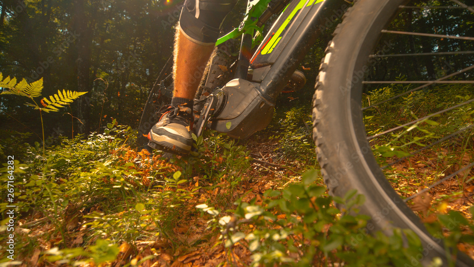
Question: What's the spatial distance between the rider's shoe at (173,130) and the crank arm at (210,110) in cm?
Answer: 13.0 cm or so.

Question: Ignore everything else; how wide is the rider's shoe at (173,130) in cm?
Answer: roughly 12.0 cm

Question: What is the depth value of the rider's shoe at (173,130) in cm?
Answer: That's 74.6 cm.

